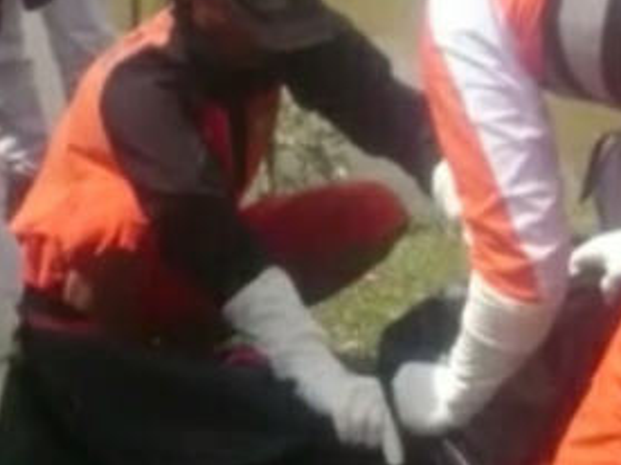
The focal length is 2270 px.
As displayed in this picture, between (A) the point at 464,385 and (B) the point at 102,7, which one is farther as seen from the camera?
(B) the point at 102,7

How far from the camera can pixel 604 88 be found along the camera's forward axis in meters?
2.57

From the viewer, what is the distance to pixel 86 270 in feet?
11.0

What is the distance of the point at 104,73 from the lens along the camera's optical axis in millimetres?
3347

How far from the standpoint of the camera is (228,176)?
331cm

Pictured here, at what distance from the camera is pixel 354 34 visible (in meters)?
3.51

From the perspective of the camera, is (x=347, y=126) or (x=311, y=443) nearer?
(x=311, y=443)

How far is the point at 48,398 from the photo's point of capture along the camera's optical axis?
2.73 metres

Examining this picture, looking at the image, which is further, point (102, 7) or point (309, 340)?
point (102, 7)

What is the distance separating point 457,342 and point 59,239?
28.7 inches

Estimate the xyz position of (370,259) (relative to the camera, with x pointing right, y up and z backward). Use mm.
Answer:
(99, -45, -3777)

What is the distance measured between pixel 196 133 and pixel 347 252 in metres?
0.53

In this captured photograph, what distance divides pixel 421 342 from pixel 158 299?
0.42 metres

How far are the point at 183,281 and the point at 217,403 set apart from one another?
52 cm

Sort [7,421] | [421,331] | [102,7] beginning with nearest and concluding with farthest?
[7,421]
[421,331]
[102,7]

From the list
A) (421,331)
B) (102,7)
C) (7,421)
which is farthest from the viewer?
(102,7)

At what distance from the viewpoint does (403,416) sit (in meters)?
2.97

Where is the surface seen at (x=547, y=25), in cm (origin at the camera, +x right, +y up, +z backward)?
(26, 23, -254)

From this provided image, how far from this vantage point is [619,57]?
8.17 ft

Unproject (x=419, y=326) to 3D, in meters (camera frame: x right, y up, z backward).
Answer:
(0.16, -0.13, -3.24)

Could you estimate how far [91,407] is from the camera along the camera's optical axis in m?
2.76

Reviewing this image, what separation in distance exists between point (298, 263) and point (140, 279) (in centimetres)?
41

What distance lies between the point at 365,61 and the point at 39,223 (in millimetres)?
572
